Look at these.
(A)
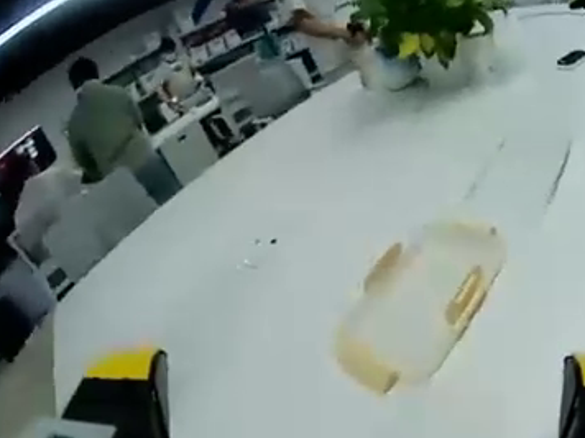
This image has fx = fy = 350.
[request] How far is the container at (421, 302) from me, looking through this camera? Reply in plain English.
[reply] Roughly 31.2 cm from the viewpoint.
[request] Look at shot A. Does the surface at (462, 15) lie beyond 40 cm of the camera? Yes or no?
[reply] yes
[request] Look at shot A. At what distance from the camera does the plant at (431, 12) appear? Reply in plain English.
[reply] About 59.3 cm from the camera.
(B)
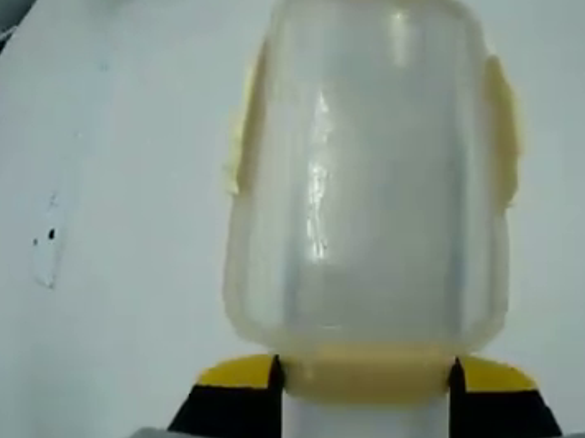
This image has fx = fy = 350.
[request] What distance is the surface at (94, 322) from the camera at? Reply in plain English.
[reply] The camera is 26.6 cm from the surface at (94, 322).
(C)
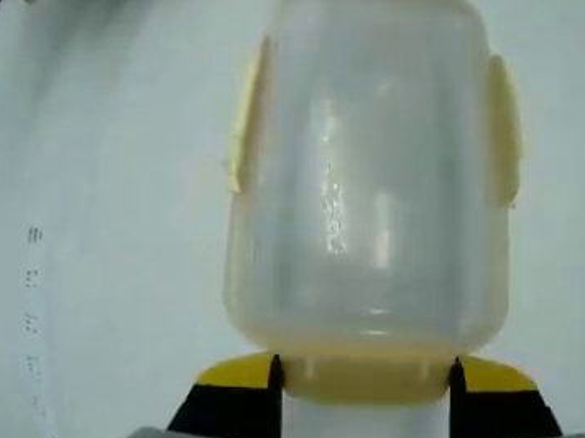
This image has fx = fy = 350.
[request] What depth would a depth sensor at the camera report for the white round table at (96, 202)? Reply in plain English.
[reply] 26.2 cm, roughly.
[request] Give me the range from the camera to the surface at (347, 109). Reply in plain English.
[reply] Roughly 17.1 cm.
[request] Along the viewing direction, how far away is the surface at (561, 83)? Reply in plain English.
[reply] I'd estimate 19.6 cm.
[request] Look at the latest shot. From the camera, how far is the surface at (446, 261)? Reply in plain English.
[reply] Its depth is about 15.2 cm.
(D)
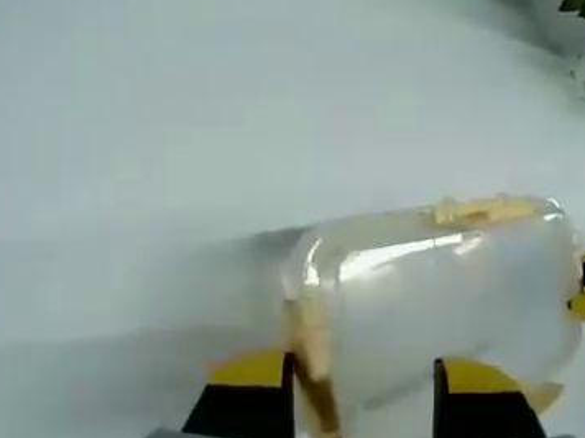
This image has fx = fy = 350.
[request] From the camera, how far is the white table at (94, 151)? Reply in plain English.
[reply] Looks like 17.3 cm.
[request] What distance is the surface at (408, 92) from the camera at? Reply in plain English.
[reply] Its depth is about 23.7 cm.
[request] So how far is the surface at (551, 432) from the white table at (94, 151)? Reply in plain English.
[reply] I get 44.5 cm.
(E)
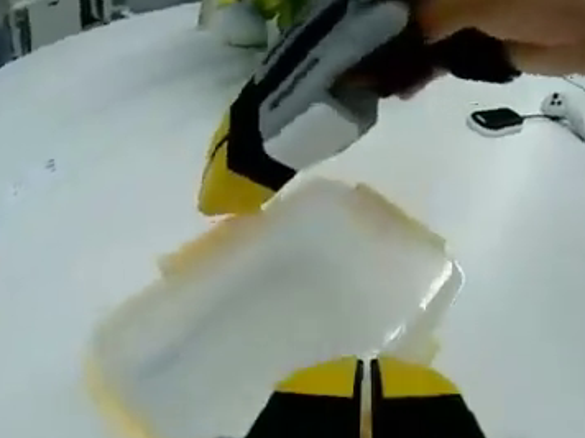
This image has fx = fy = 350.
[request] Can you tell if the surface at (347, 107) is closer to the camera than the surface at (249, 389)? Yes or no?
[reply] yes
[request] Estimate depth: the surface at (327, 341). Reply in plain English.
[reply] I'd say 21.1 cm.
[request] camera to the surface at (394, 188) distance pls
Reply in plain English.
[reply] The surface at (394, 188) sits about 32.2 cm away.
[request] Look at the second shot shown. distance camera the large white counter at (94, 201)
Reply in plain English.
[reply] Roughly 30.2 cm from the viewpoint.
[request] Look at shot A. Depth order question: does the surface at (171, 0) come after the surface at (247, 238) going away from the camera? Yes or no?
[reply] yes
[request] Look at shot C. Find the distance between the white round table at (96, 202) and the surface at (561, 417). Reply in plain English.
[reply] Somewhere around 38.7 cm.
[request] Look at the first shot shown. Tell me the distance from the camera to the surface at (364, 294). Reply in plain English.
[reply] 36.2 cm or so.
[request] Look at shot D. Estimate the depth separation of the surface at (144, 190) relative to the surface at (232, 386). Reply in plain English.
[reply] By about 9.2 cm.
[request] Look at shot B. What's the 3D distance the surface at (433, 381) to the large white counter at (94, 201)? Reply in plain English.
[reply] They're about 32.2 cm apart.
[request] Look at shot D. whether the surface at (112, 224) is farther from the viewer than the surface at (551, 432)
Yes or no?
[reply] no
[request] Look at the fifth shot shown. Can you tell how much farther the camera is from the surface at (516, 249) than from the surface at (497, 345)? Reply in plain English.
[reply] 6.4 cm behind.
